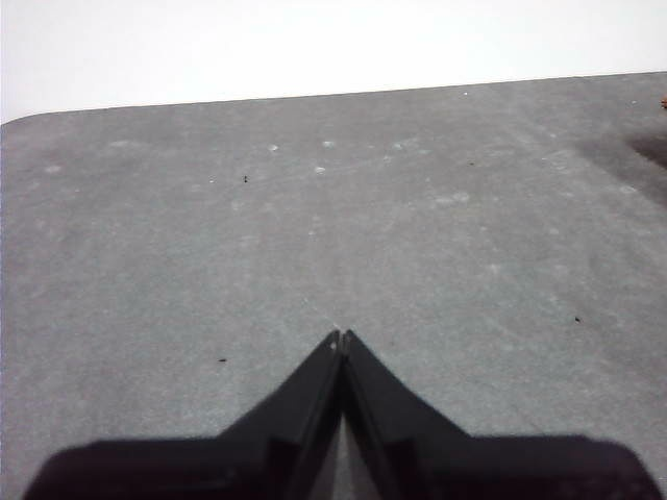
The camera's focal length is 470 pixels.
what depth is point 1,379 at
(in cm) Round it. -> 27 cm
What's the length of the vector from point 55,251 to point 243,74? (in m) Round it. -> 0.41 m
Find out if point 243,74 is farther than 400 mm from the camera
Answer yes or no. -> Yes
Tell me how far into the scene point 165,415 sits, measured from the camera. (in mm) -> 246 mm
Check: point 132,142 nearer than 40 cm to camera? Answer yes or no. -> No
